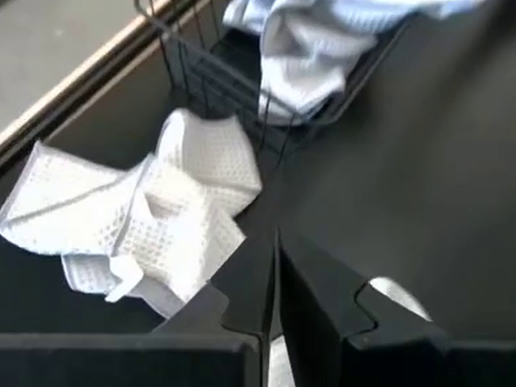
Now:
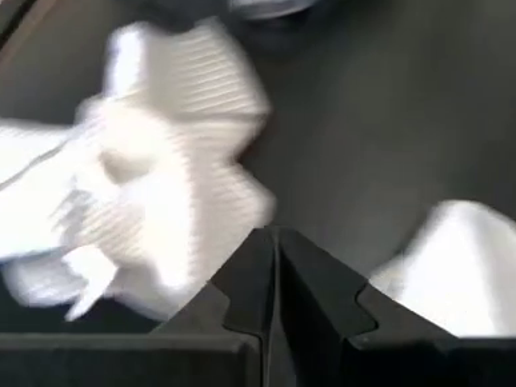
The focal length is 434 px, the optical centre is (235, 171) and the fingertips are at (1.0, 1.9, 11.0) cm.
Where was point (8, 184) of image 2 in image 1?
[74, 201]
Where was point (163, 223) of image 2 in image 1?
[182, 250]
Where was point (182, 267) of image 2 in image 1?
[189, 281]
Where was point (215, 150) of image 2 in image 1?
[222, 208]
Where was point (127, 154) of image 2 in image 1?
[164, 198]
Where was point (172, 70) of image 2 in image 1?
[202, 146]
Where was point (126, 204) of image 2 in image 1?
[159, 232]
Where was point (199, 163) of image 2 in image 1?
[211, 215]
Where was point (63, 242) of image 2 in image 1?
[108, 250]
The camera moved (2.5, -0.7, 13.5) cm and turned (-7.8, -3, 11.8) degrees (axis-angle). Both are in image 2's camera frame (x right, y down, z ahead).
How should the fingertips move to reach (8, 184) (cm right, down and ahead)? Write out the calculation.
Match in image 1: (74, 201)
Lens distortion: small
Without the rotation = (74, 201) rotated by (7.8, 3, -11.8) degrees = (103, 172)
Shift in x = 103 − 8 = 95 px
Pixels from centre = 103 − 235 = -132 px
Depth = (focal length × move right − pixels from centre × move ahead) / shift = (434 × 2.5 − (-132) × 13.5) / 95 = (1085 − (-1782)) / 95 = 2867 / 95 = 30.2 cm
Right of the camera ≈ -16.0 cm
Down from the camera ≈ 1.0 cm
From the fingertips = (right, down, depth) − fingertips = (-16.0, 1.0, 30.2) − (1.0, 1.9, 11.0) = (-17.0, -0.9, 19.2) cm
If I closed now, would that point be between the fingertips? no
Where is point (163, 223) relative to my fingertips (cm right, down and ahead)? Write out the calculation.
Match in image 1: (182, 250)
Lens distortion: small
Without the rotation = (182, 250) rotated by (7.8, 3, -11.8) degrees = (216, 197)
Shift in x = 216 − 163 = 53 px
Pixels from centre = 216 − 235 = -19 px
Depth = (focal length × move right − pixels from centre × move ahead) / shift = (434 × 2.5 − (-19) × 13.5) / 53 = (1085 − (-256.5)) / 53 = 1341.5 / 53 = 25.3 cm
Right of the camera = (x − centre x) × depth / focal length = (163 − 235) × 25.3 / 434 = -4.2 cm
Down from the camera = (y − centre y) × depth / focal length = (223 − 171) × 25.3 / 434 = 3.0 cm
From the fingertips = (right, down, depth) − fingertips = (-4.2, 3.0, 25.3) − (1.0, 1.9, 11.0) = (-5.2, 1.1, 14.3) cm
If I closed now, would that point be between the fingertips? no
